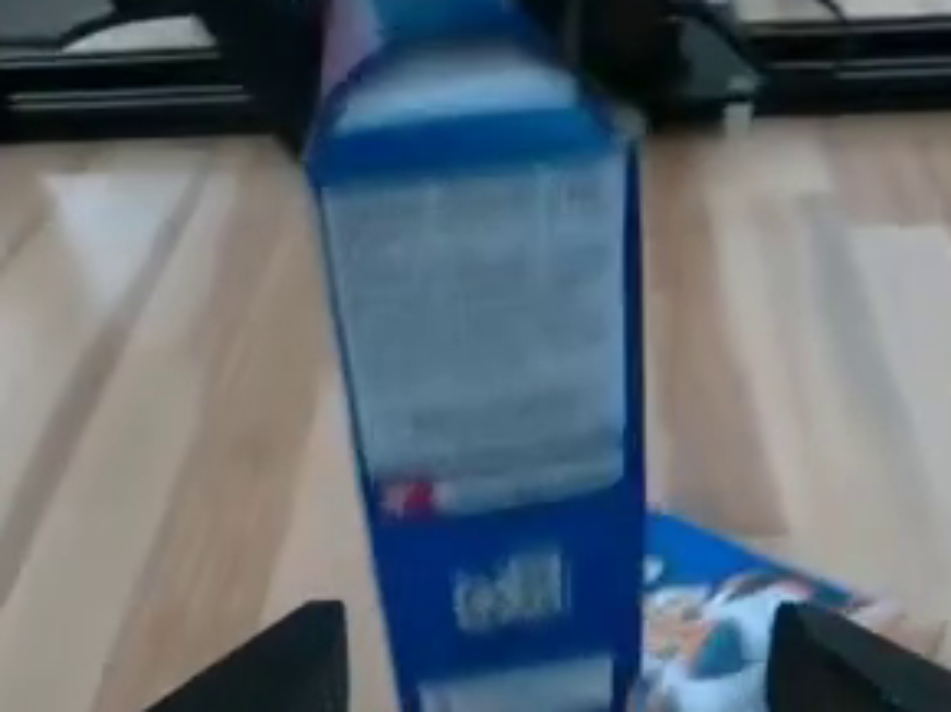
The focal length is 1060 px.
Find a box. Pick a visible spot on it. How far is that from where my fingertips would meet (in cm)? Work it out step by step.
Where the fingertips would meet: at (570, 644), depth ~ 10.9 cm
Box: at (470, 162), depth ~ 12.0 cm
Forward = object depth - fingertip depth = 12.0 - 10.9 = 1.1 cm
Right of the fingertips ~ -1.0 cm
Down from the fingertips ~ -5.3 cm
Total distance = sqrt(forward**2 + right**2 + down**2) = sqrt(1.1**2 + (-1.0)**2 + (-5.3)**2) = 5.5 cm
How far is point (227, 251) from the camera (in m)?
0.50
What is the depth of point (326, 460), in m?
0.39
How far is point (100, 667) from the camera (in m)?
0.33
